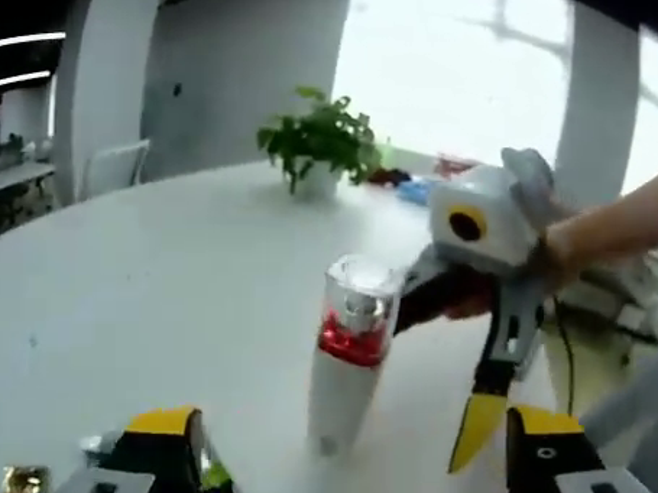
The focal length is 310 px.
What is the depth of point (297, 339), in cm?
35.0
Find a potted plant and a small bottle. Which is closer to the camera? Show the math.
Potted plant: at (326, 143), depth: about 78.6 cm
Small bottle: at (362, 288), depth: about 14.7 cm
Depths: 14.7 < 78.6
Closer to the camera: small bottle
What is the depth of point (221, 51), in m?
2.186
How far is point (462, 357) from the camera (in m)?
0.367
